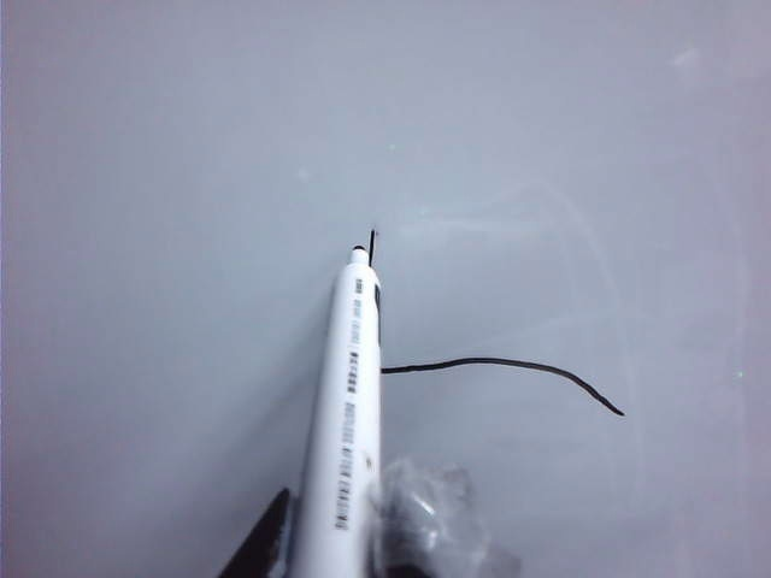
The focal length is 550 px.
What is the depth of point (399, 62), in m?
0.17
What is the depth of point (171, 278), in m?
0.22
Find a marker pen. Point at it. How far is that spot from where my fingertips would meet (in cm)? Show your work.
Where the fingertips would meet: at (341, 500), depth ≈ 9.6 cm
Marker pen: at (353, 397), depth ≈ 11.0 cm
Ahead = object depth - fingertip depth = 11.0 - 9.6 = 1.4 cm
Right of the fingertips ≈ 0.1 cm
Down from the fingertips ≈ -1.5 cm
Straight-line distance = √(ahead² + right² + down²) = √(1.4² + 0.1² + (-1.5)²) = 2.1 cm
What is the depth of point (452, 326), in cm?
19.0
